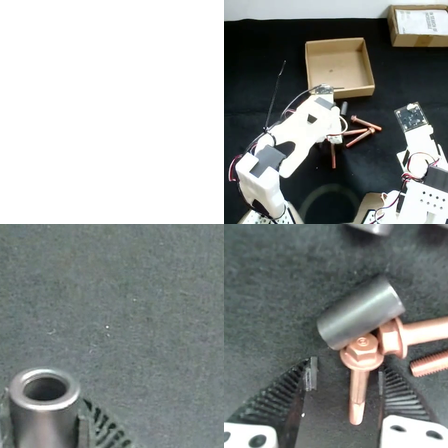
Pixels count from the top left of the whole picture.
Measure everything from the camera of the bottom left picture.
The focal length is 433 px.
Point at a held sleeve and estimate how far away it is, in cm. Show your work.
Position in the image: (44, 445)
Edges: (13, 436), (77, 436)
Span in pixels = 77 − 13 = 64 px
Actual span ≈ 1.8 cm
Distance from the camera = focal length × actual span / span in pixels = 433 × 1.8 / 64 = 12.2 cm
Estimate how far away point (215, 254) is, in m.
0.24
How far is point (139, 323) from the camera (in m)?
0.23
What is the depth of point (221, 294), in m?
0.24
